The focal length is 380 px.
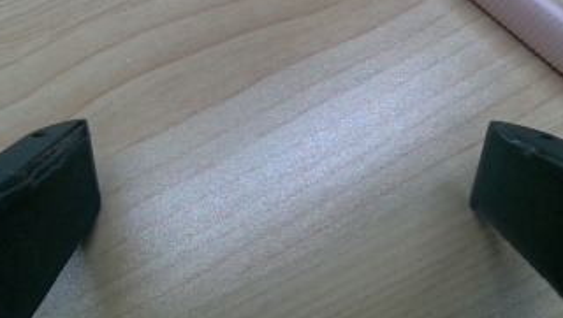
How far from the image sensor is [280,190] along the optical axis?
100mm

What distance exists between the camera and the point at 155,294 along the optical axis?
0.09 meters

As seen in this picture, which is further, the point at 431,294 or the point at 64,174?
the point at 431,294

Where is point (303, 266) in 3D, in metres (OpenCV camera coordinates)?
(0.005, 0.026, 0.094)

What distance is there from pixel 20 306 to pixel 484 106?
4.73 inches

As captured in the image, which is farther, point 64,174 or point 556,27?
point 556,27

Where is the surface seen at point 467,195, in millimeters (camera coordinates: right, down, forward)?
(48, 10, 103)

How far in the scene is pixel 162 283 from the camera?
0.09 m

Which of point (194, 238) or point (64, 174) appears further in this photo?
point (194, 238)

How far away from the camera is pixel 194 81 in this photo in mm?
108

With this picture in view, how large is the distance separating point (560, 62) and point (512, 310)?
74mm

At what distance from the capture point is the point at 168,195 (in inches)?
3.81

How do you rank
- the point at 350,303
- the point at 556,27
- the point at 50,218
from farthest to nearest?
the point at 556,27 → the point at 350,303 → the point at 50,218

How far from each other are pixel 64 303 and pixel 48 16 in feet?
0.28

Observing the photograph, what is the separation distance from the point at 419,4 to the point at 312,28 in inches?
1.46

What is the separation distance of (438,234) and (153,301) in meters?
0.07

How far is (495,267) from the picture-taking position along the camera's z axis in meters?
0.10

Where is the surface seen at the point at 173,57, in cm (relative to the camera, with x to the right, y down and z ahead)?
(-3.2, -3.0, 11.1)

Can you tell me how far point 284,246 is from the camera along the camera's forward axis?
0.10 metres

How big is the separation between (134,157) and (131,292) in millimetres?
34

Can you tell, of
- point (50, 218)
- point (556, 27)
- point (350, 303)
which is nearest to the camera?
point (50, 218)

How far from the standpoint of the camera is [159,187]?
0.10m

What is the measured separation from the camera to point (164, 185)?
9.8 cm
